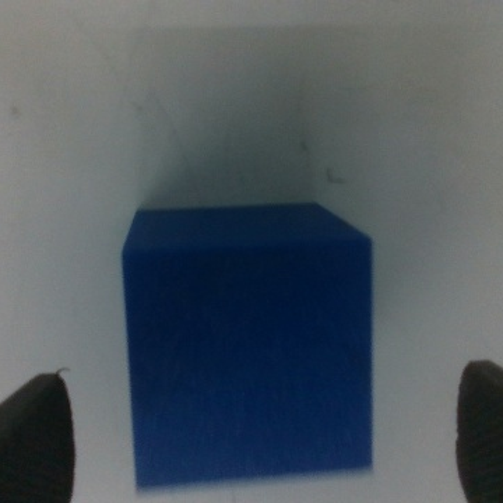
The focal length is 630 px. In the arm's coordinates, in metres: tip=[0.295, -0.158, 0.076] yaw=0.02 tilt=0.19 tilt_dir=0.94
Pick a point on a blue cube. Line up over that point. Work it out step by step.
Blue cube: pixel (248, 343)
Going straight down, the gripper lands at: (269, 402)
Offset right in the image ≈ -0.004 m
Offset up in the image ≈ 0.012 m
Image right, in the arm's axes = (cos(yaw), sin(yaw)) = (cos(0.02), sin(0.02)) = (1.000, 0.020)
Image up, in the arm's axes = (-sin(yaw), cos(yaw)) = (-0.020, 1.000)
Move = offset right × image right + offset up × image up = -0.004 × (1.000, 0.020) + 0.012 × (-0.020, 1.000) = (-0.004, 0.012) m
New position = tip + move = (0.295, -0.158) + (-0.004, 0.012) = (0.291, -0.146) m
Distance to move = √((-0.004)² + 0.012²) = 0.013 m
Lined up to begin with (within 0.02 m)? 0.013 < 0.02, so yes
